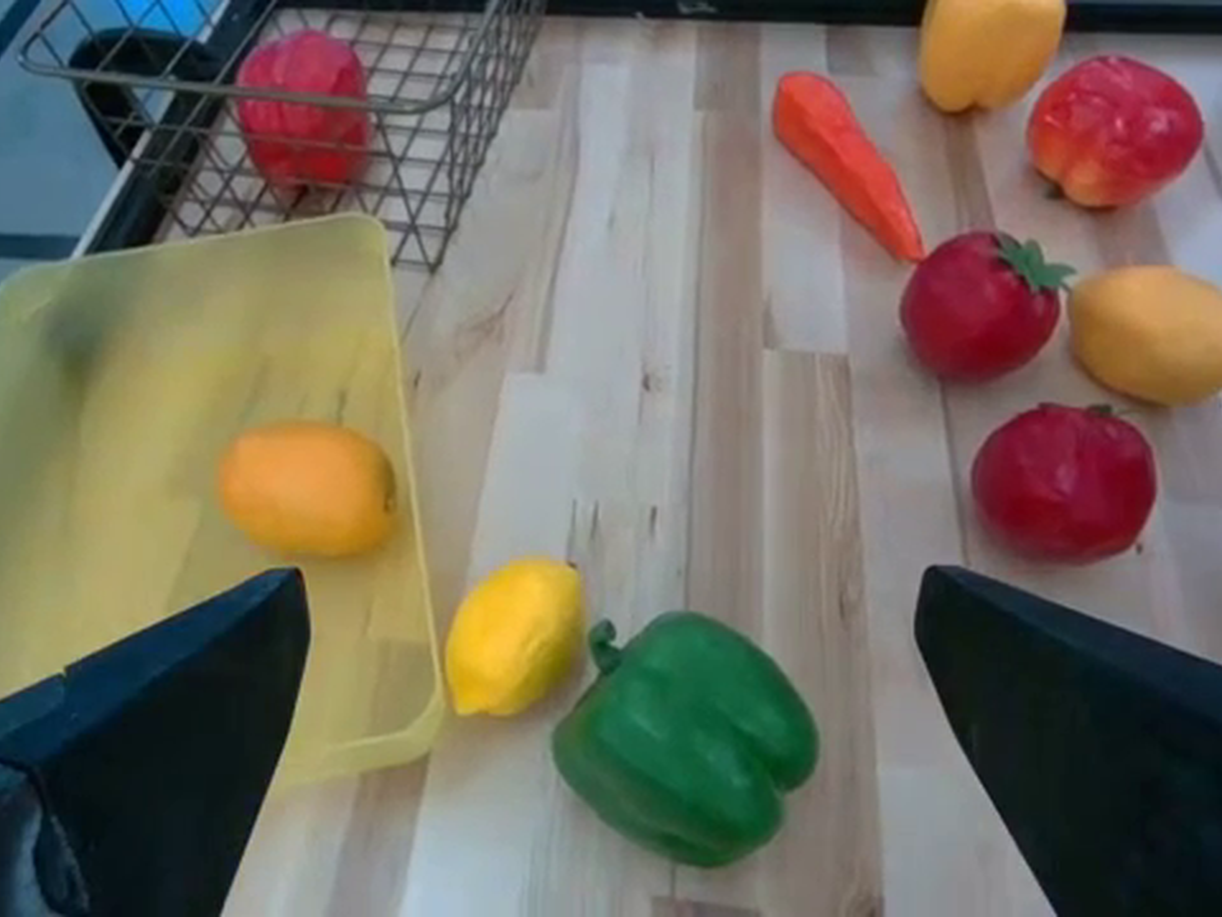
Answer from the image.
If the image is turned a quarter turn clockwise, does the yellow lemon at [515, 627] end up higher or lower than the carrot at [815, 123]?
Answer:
higher
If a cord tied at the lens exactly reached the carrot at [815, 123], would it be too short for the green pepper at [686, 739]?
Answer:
no
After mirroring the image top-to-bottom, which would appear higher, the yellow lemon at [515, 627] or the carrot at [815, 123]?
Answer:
the yellow lemon
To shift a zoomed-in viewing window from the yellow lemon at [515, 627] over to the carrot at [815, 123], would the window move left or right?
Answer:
right
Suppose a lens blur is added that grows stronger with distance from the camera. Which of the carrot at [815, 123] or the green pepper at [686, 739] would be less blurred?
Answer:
the green pepper
